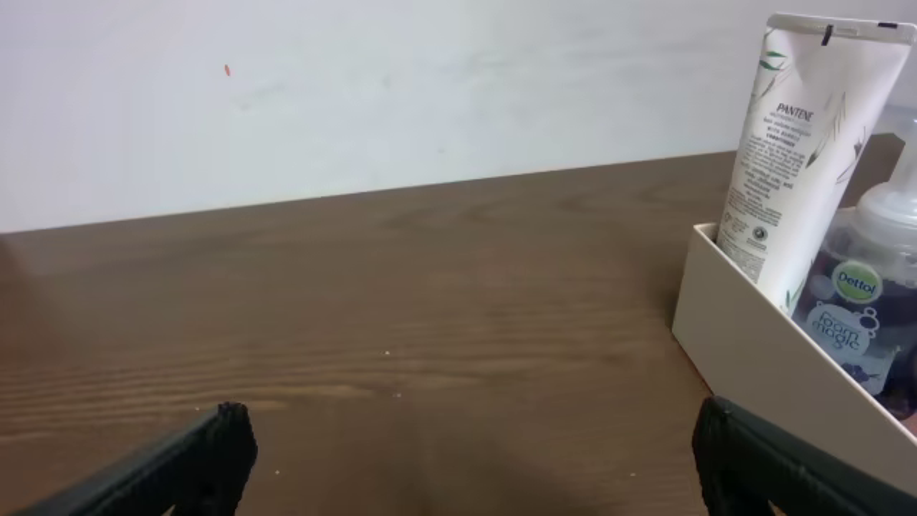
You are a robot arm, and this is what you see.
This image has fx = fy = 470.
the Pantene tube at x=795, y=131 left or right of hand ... right
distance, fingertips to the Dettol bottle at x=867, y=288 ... 26.0 centimetres
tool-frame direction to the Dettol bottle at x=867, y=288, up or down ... down
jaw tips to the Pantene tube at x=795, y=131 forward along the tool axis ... 15.1 centimetres
